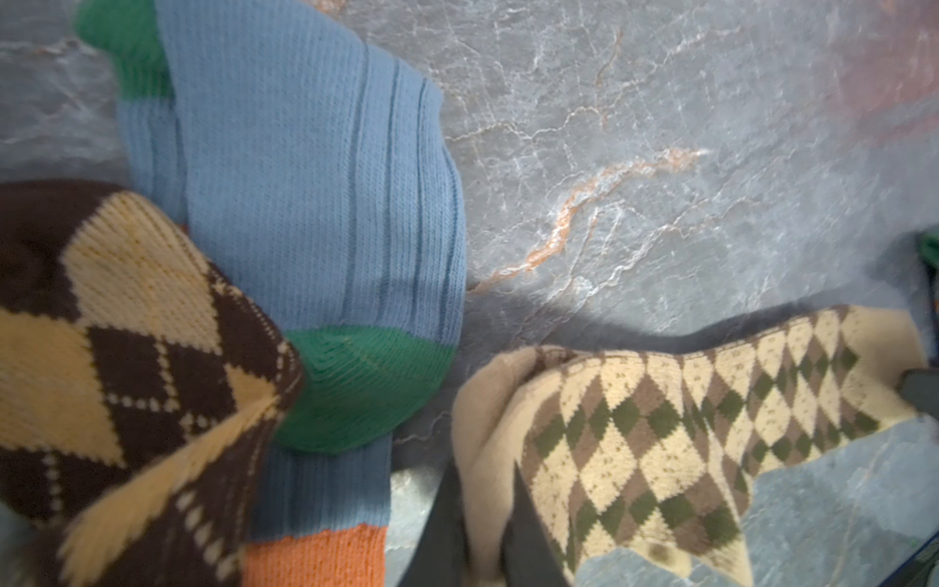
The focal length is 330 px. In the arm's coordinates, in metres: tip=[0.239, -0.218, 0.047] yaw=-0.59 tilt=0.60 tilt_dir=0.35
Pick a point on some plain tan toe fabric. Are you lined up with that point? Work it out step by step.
Plain tan toe fabric: pixel (480, 518)
Where the gripper would land if lowered straight down: (441, 431)
Offset right in the image ≈ -0.008 m (measured in the arm's xy plane; from this camera angle, the point appears right of the landing spot)
Offset up in the image ≈ 0.005 m (measured in the arm's xy plane; from this camera angle, the point appears below the landing spot)
Image right, in the arm's axes = (cos(yaw), sin(yaw)) = (cos(-0.59), sin(-0.59)) = (0.831, -0.556)
Image up, in the arm's axes = (-sin(yaw), cos(yaw)) = (0.556, 0.831)
Move = offset right · image right + offset up · image up = -0.008 · (0.831, -0.556) + 0.005 · (0.556, 0.831) = (-0.004, 0.009) m
Goal = tip + move = (0.239, -0.218) + (-0.004, 0.009) = (0.235, -0.209) m
Distance to move = √((-0.004)² + 0.009²) = 0.010 m
Lined up (within 0.02 m)? 0.010 < 0.02, so yes
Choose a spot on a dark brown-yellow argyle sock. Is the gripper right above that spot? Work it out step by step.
Dark brown-yellow argyle sock: pixel (126, 330)
Where the gripper would land if lowered straight down: (441, 431)
Offset right in the image ≈ -0.086 m
Offset up in the image ≈ 0.041 m
Image right, in the arm's axes = (cos(yaw), sin(yaw)) = (cos(-0.59), sin(-0.59)) = (0.831, -0.556)
Image up, in the arm's axes = (-sin(yaw), cos(yaw)) = (0.556, 0.831)
Move = offset right · image right + offset up · image up = -0.086 · (0.831, -0.556) + 0.041 · (0.556, 0.831) = (-0.049, 0.082) m
Goal = tip + move = (0.239, -0.218) + (-0.049, 0.082) = (0.190, -0.136) m
Distance to move = √((-0.049)² + 0.082²) = 0.096 m
Lined up (within 0.02 m)? 0.096 ≥ 0.02, so no
